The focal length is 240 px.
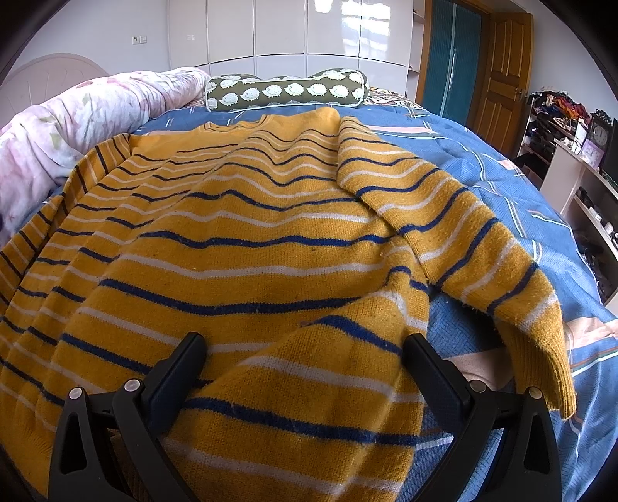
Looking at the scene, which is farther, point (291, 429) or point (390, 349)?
point (390, 349)

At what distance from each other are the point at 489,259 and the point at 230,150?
0.961 ft

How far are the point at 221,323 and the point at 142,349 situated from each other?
0.045 m

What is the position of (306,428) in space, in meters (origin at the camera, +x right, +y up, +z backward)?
(0.001, -0.057, -0.070)

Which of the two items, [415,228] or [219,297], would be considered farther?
[415,228]

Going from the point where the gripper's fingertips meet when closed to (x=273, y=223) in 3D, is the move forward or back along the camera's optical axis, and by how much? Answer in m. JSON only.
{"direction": "forward", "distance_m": 0.025}

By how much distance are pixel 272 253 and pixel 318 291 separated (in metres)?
0.036

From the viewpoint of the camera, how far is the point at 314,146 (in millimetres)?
239

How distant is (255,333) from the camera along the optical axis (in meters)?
0.107

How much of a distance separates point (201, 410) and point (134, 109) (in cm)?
74.9

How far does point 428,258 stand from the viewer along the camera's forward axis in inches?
5.18

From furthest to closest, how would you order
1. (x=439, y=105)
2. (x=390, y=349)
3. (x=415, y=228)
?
(x=439, y=105) > (x=415, y=228) > (x=390, y=349)

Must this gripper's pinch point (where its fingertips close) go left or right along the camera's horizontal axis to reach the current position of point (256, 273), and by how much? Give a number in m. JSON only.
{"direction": "left", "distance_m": 0.027}

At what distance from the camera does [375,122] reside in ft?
1.280

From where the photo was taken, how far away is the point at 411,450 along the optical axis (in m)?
0.066

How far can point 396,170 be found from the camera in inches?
7.37

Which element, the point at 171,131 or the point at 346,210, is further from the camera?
the point at 171,131

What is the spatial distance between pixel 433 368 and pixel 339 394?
0.121 feet

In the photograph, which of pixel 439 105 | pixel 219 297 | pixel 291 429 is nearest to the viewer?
pixel 291 429

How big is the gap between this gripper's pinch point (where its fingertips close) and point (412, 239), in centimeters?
8.6

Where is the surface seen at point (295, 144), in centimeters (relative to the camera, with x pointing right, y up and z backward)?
(-1.1, 14.0, -24.6)

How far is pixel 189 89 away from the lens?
68.8 centimetres

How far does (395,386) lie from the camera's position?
8.6 centimetres

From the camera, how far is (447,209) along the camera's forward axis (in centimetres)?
14.2

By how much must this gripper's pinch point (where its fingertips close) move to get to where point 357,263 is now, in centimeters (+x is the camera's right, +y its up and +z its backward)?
(2.8, 3.8, -0.1)

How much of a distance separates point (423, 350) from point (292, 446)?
0.206 ft

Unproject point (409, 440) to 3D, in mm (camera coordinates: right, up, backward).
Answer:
(41, -69, -69)
